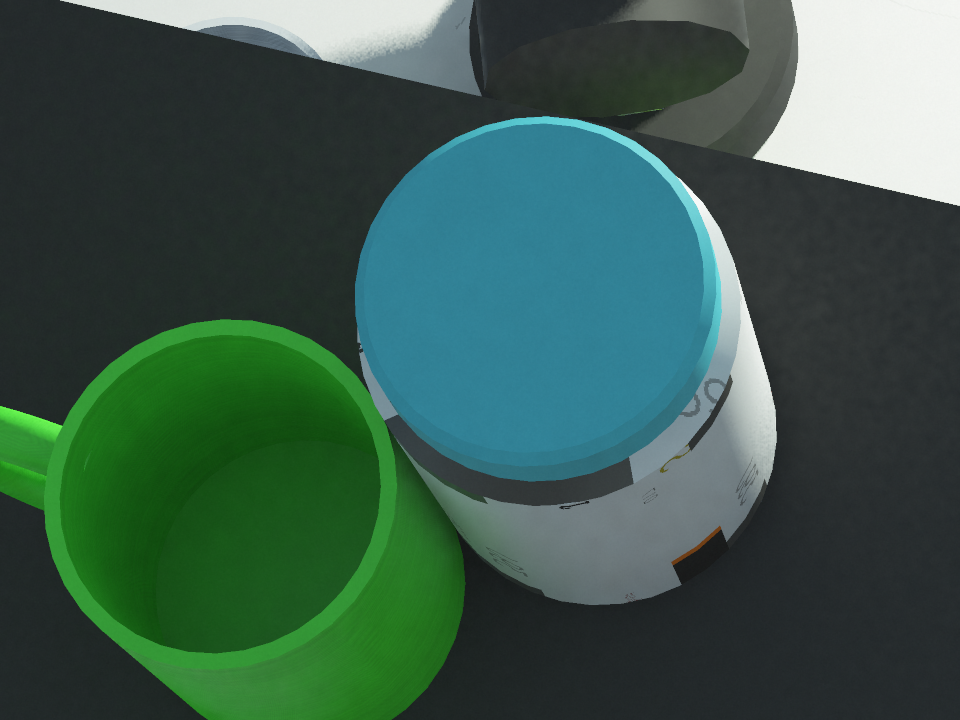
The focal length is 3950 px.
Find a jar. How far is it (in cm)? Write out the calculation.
Position in the image: (567, 359)
Endpoints: (413, 464), (730, 253)
Size in the image = sqrt((730 - 413)^2 + (464 - 253)^2) = 381 px
Actual size: about 6.9 cm
Distance = focal length * actual size / size in the image = 3950 * 6.9 / 381 = 71.5 cm
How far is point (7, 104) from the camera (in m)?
0.85
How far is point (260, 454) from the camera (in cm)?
81.3
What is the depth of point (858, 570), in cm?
79.2
